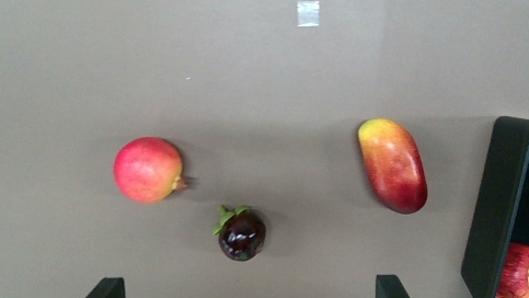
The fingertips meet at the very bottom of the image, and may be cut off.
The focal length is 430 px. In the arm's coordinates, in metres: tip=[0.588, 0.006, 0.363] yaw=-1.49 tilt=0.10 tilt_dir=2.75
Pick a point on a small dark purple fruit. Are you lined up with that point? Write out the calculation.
Small dark purple fruit: pixel (240, 230)
Going straight down, the gripper lands at: (284, 122)
Gap right in the picture ≈ -0.054 m
Gap up in the picture ≈ -0.123 m
Picture right, in the arm's axes = (cos(yaw), sin(yaw)) = (cos(-1.49), sin(-1.49)) = (0.081, -0.997)
Picture up, in the arm's axes = (-sin(yaw), cos(yaw)) = (0.997, 0.081)
Move = gap right * picture right + gap up * picture up = -0.054 * (0.081, -0.997) + (-0.123) * (0.997, 0.081) = (-0.127, 0.044) m
Goal = tip + move = (0.588, 0.006) + (-0.127, 0.044) = (0.461, 0.050) m
Distance to move = sqrt((-0.127)^2 + 0.044^2) = 0.134 m
Lined up (within 0.02 m)? 0.134 >= 0.02, so no
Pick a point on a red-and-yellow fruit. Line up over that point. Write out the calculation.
Red-and-yellow fruit: pixel (389, 148)
Going straight down, the gripper lands at: (284, 122)
Gap right in the picture ≈ 0.120 m
Gap up in the picture ≈ -0.023 m
Picture right, in the arm's axes = (cos(yaw), sin(yaw)) = (cos(-1.49), sin(-1.49)) = (0.081, -0.997)
Picture up, in the arm's axes = (-sin(yaw), cos(yaw)) = (0.997, 0.081)
Move = gap right * picture right + gap up * picture up = 0.120 * (0.081, -0.997) + (-0.023) * (0.997, 0.081) = (-0.013, -0.122) m
Goal = tip + move = (0.588, 0.006) + (-0.013, -0.122) = (0.575, -0.116) m
Distance to move = sqrt((-0.013)^2 + (-0.122)^2) = 0.123 m
Lined up before the move (within 0.02 m)? 0.123 >= 0.02, so no
